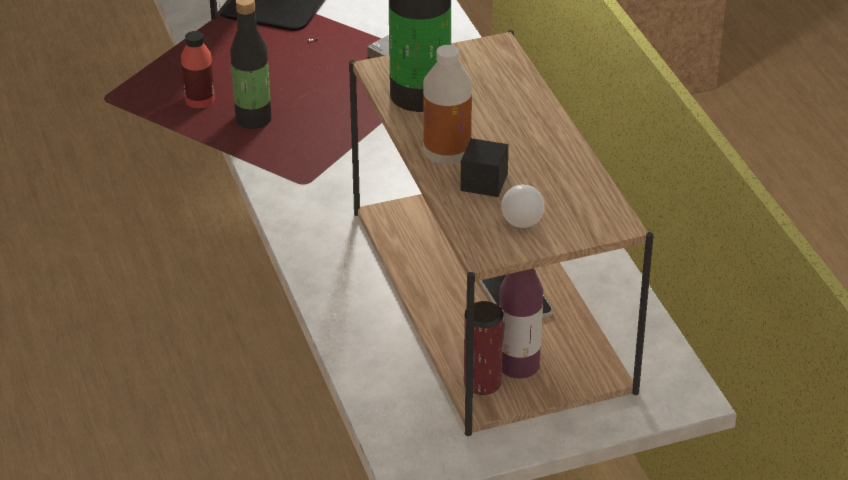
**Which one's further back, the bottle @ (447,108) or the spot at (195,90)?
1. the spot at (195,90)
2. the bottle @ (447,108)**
1

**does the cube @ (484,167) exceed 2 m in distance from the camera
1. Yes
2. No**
1

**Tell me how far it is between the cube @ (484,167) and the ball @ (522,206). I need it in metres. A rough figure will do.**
0.1 m.

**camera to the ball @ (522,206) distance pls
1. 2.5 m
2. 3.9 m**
1

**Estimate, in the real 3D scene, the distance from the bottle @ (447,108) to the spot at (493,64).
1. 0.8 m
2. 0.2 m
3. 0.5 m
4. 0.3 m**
4

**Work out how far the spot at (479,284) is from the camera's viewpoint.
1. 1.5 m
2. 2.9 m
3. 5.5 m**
2

